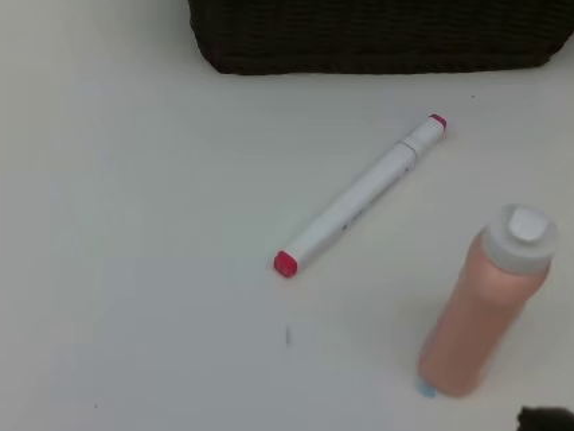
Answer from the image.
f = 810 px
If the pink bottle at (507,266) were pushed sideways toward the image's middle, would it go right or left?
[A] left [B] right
A
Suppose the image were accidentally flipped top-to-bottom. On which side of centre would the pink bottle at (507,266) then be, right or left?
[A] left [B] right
B
